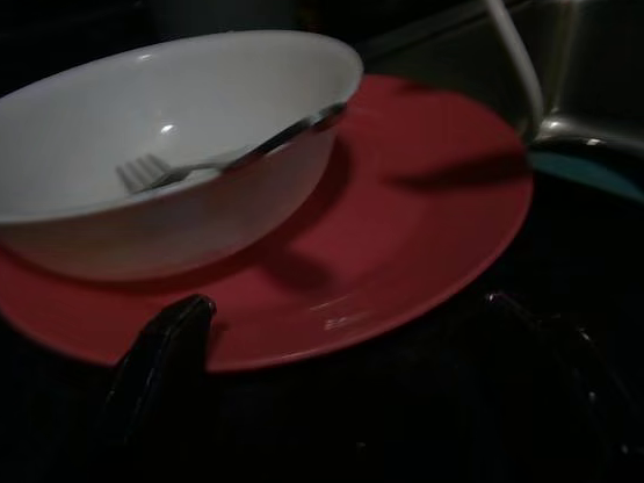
Operator: Which is nearer to us in this shot, point 219,38 or point 491,260?
Robot: point 491,260
Operator: Give me the range from the camera to point 91,22. (Unit: millimeters) A rough figure will do.
Robot: 378
Operator: Is it point 411,268 or point 224,129 that's farther from the camera?
Robot: point 224,129
Operator: Is point 109,164 out past 500 millimetres from the camera? Return a boolean.
Robot: False
